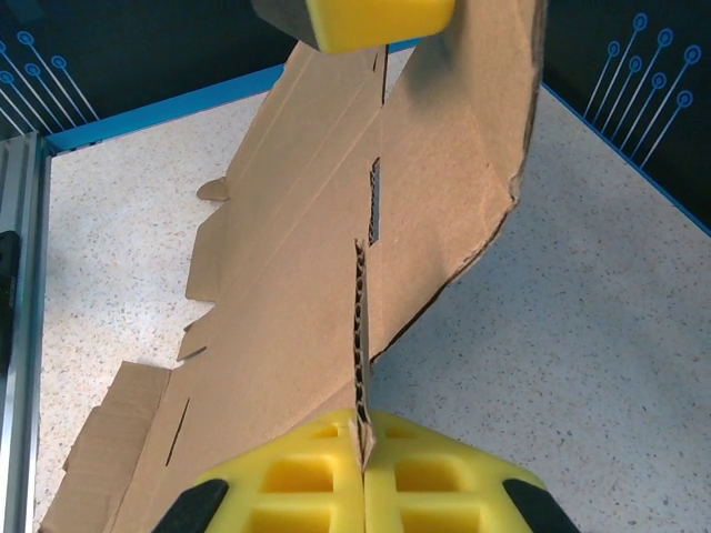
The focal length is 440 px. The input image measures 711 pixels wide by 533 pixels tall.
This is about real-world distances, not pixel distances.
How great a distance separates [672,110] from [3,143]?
907 mm

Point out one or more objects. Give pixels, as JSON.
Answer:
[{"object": "box", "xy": [311, 222]}]

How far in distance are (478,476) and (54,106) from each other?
808 millimetres

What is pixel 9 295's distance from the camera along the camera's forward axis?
483 mm

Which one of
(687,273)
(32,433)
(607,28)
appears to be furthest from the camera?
(607,28)

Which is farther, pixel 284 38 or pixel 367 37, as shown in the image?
pixel 284 38

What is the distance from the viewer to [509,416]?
1.235 ft

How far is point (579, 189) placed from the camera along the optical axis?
51.0 cm

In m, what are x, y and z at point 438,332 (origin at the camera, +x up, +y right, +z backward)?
(-0.060, 0.079, -0.426)

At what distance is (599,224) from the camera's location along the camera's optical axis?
1.573 ft

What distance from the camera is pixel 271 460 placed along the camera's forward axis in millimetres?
70

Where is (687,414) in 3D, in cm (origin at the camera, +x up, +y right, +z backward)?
(-12.2, 27.9, -36.4)

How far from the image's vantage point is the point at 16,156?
0.642m

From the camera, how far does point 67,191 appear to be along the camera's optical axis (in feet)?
1.929

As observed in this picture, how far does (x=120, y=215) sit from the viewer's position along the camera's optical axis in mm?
553

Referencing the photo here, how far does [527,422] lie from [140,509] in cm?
32.2

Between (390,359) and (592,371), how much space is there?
18.3 centimetres

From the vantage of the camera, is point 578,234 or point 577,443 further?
point 578,234
